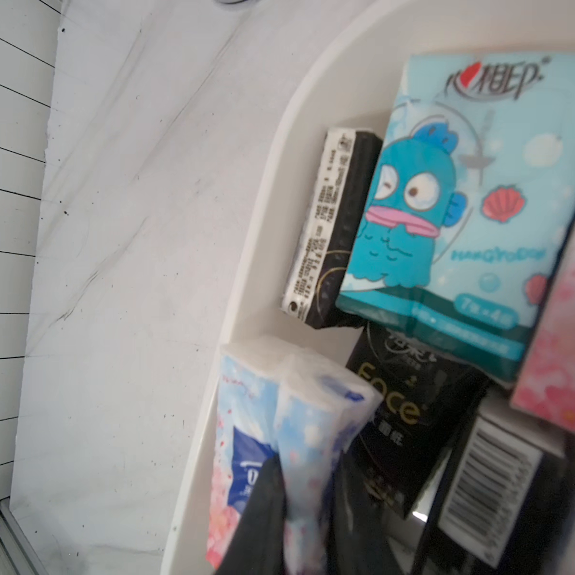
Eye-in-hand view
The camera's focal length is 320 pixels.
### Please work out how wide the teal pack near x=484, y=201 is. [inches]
Somewhere near 1.9 inches.

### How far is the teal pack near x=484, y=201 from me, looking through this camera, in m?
About 0.080 metres from the camera.

